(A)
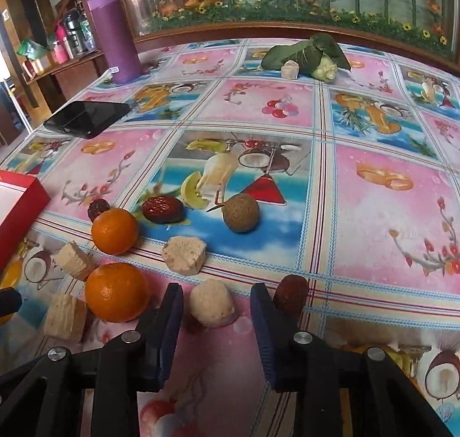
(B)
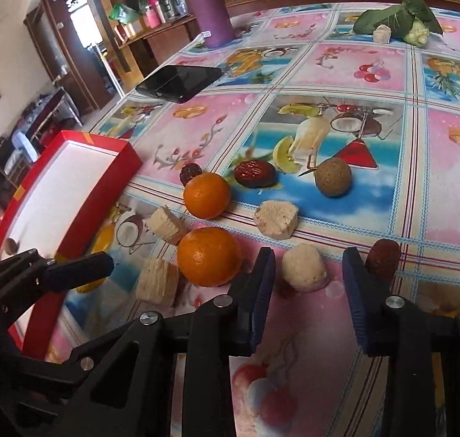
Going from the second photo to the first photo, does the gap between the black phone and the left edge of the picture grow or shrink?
shrink
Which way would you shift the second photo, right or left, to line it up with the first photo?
left
